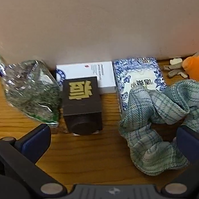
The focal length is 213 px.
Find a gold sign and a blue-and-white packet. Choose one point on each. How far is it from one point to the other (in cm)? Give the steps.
Gold sign: at (79, 89), depth: about 18.3 cm
Blue-and-white packet: at (139, 78), depth: about 20.3 cm
Difference in the image plane: about 5.5 cm
Depth difference = 20.3 - 18.3 = 2.0 cm
Distance = sqrt(difference in the image plane^2 + depth difference^2) = sqrt(5.5^2 + 2.0^2) = 5.9 cm
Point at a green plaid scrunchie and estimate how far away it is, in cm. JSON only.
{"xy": [162, 118], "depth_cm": 15.5}
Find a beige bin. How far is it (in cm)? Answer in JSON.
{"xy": [102, 4], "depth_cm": 18.1}
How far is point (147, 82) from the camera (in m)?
0.199
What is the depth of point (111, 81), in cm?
21.0
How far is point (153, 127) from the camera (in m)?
0.189
